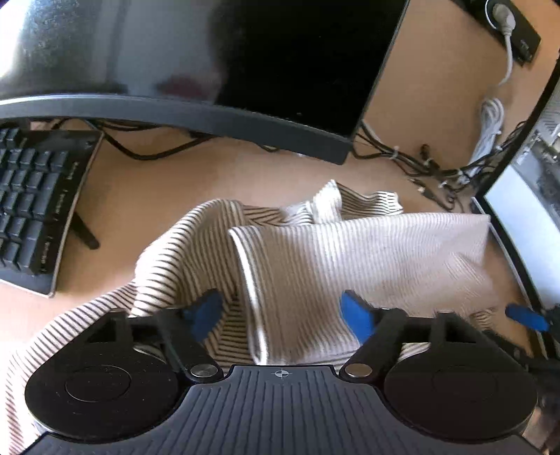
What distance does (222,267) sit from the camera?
142 millimetres

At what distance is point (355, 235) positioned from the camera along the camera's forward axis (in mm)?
175

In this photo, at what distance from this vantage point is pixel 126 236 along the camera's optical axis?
0.576 ft

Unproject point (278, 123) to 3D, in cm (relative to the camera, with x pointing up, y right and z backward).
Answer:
(5.9, 0.0, -13.8)

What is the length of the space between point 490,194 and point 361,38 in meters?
0.397

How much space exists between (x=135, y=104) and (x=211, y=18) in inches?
2.56

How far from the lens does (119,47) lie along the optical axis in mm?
99

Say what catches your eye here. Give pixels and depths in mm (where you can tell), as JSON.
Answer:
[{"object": "black power strip", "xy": [525, 42]}, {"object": "tan desk", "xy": [147, 195], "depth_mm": 206}, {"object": "monitor", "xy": [217, 56], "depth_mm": 112}]

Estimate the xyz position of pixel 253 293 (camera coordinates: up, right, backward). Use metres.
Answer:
(-0.032, -0.013, -0.133)

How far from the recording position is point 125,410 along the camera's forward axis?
4.0 centimetres

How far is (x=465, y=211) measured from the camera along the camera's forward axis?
1.193 feet

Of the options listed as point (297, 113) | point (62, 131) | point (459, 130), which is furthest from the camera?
point (459, 130)

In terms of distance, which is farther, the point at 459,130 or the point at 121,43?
the point at 459,130

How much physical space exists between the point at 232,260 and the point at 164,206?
0.098 m

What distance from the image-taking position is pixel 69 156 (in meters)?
0.147

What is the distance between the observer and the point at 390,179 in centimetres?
33.8

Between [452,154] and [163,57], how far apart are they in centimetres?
46.1

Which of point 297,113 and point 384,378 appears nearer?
point 384,378
